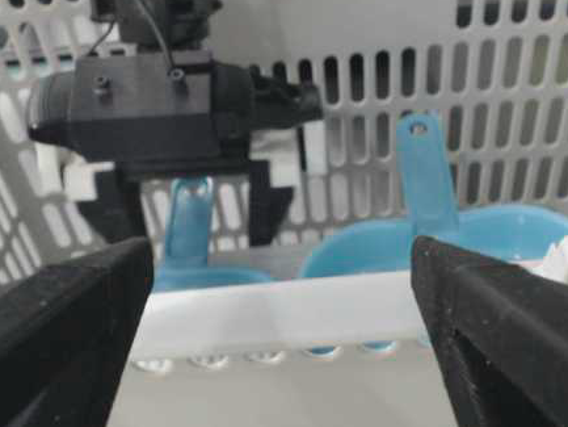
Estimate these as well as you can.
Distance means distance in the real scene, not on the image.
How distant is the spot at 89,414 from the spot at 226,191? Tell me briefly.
Best guess: 362 mm.
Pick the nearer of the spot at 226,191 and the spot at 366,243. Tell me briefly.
The nearer one is the spot at 366,243.
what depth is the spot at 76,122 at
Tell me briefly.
It's 309 mm away.
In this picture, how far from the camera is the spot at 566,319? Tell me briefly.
Around 102 mm.
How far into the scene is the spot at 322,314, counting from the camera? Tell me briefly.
Around 201 mm.
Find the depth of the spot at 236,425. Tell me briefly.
246 mm, roughly.
